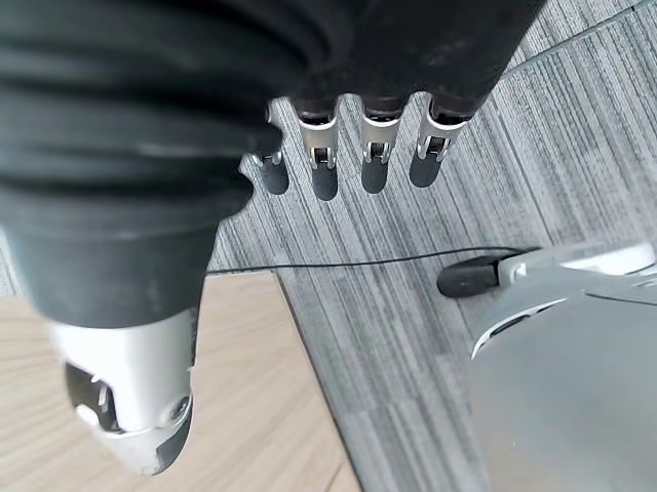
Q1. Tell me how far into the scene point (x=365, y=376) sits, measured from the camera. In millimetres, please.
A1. About 683 mm

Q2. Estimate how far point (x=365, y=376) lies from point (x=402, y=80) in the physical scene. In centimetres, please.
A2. About 67.4 cm

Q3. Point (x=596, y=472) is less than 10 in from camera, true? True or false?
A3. True

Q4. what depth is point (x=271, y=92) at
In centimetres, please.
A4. About 6.2 cm

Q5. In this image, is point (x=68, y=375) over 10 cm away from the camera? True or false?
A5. False

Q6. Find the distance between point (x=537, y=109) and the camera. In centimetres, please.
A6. About 54.2 cm

